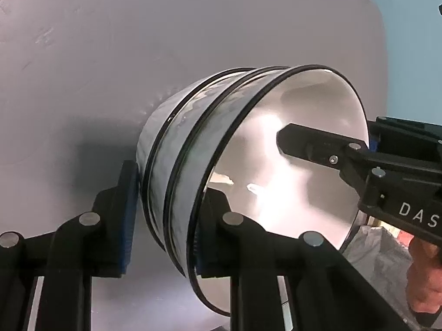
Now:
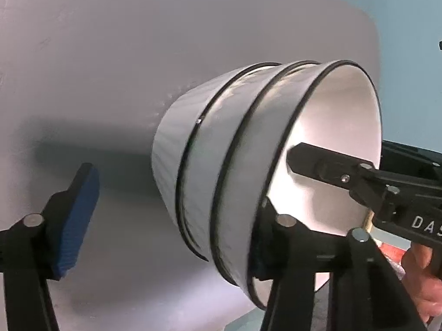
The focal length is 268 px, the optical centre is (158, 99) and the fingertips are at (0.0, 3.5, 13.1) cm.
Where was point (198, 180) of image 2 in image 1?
[160, 177]
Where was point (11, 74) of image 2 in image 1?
[2, 97]
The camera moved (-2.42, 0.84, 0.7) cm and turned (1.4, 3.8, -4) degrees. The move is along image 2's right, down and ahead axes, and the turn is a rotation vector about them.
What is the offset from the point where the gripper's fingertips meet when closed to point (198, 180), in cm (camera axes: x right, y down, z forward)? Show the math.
In image 1: (160, 177)
Lens distortion: small
With the camera's turn undone = (160, 177) rotated by (-1.4, -3.8, 4) degrees = (136, 184)
Shift in x = 136 - 198 = -62 px
Pixels from centre = 136 - 158 = -22 px
Depth = (focal length * move right - pixels from centre * move ahead) / shift = (268 * (-2.42) - (-22) * 0.7) / (-62) = (-648.56 - (-15.4)) / (-62) = -633.16 / (-62) = 10.2 cm
Right of the camera = (x - centre x) * depth / focal length = (198 - 158) * 10.2 / 268 = 1.5 cm
Down from the camera = (y - centre y) * depth / focal length = (180 - 99) * 10.2 / 268 = 3.1 cm
Offset = (right, down, depth) - fingertips = (1.5, 3.1, 10.2) - (0.0, 3.5, 13.1) = (1.5, -0.4, -2.9) cm
Between the fingers? maybe
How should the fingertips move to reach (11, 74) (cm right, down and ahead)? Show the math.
In image 1: (2, 97)
Lens distortion: too large to triangulate
Depth by eye ≈ 12.3 cm
Right of the camera ≈ -7.6 cm
Down from the camera ≈ -1.3 cm
Offset = (right, down, depth) - fingertips = (-7.6, -1.3, 12.3) - (0.0, 3.5, 13.1) = (-7.6, -4.8, -0.8) cm
Between the fingers? no
